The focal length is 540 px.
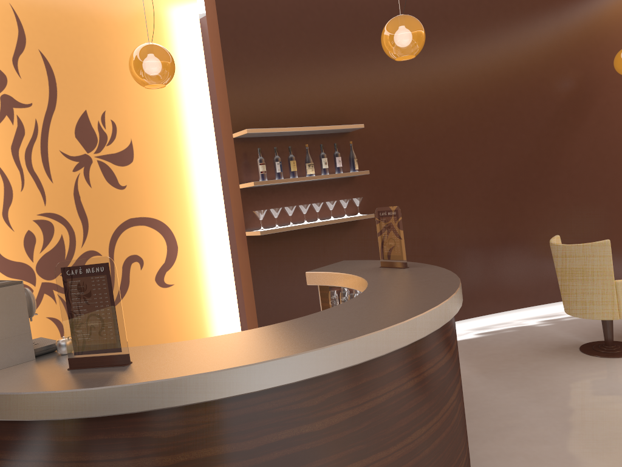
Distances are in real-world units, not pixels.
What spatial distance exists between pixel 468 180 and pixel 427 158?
1.81 ft

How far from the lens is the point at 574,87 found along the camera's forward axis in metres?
6.11

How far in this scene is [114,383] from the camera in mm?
1804

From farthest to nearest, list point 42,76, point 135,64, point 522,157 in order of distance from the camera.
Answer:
point 522,157 > point 42,76 > point 135,64

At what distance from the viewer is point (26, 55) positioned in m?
4.29

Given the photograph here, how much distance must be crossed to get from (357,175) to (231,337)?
10.5ft

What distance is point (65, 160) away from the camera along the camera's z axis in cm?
447

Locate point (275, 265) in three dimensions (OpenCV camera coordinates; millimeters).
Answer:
(-327, 293, 4954)

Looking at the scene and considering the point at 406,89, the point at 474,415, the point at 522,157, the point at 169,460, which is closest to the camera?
the point at 169,460

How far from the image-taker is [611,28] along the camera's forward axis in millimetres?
6119

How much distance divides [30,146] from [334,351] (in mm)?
3471

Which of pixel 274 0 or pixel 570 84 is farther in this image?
pixel 570 84

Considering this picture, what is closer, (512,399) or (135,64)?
(135,64)

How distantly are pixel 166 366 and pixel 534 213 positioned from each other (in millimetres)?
5213

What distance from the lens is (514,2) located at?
5.95 metres

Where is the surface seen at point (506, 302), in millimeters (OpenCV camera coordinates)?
(2201, 777, 6071)

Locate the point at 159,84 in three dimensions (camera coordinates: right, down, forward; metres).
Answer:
(-1.04, -1.03, 3.71)

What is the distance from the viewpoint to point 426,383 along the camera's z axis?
2347mm

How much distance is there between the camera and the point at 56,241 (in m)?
4.39

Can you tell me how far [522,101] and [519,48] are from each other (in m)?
0.58

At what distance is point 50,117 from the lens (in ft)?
14.4

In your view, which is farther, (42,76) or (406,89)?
(406,89)

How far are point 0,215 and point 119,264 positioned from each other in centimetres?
102
